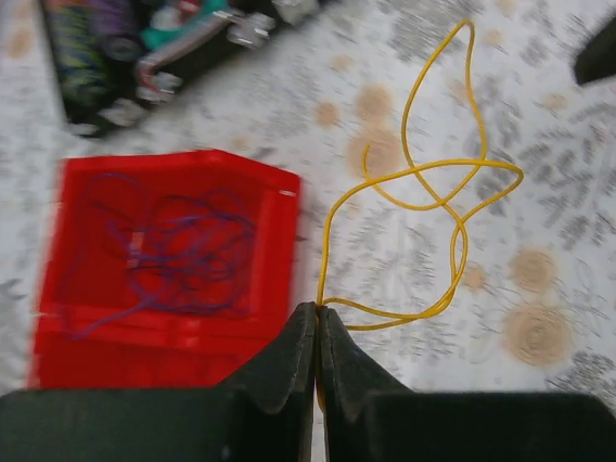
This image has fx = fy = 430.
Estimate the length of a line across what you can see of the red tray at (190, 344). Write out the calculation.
Real span ~ 17.9 cm
Opposite edges: (48, 261), (289, 283)
Apparent span = sqrt((289 - 48)**2 + (283 - 261)**2) = 242 px
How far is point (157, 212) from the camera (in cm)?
37.7
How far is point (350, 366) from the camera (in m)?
0.089
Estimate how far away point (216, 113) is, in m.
0.380
